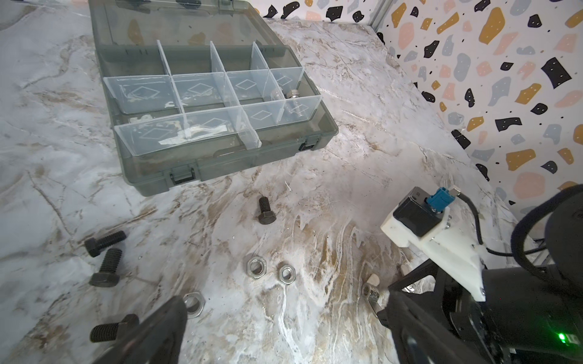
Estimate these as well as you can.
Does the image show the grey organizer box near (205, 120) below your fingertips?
no
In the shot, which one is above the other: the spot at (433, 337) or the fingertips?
the fingertips
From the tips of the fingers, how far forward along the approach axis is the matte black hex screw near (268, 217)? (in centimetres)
16.3 centimetres
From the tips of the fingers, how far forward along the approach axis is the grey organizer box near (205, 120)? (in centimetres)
22.1 centimetres
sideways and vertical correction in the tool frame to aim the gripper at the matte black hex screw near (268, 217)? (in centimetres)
left: 2.6 centimetres, down: 6.6 centimetres
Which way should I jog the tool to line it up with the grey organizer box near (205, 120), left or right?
left
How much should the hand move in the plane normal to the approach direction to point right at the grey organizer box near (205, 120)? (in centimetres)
left: 11.0 centimetres, up: 4.1 centimetres
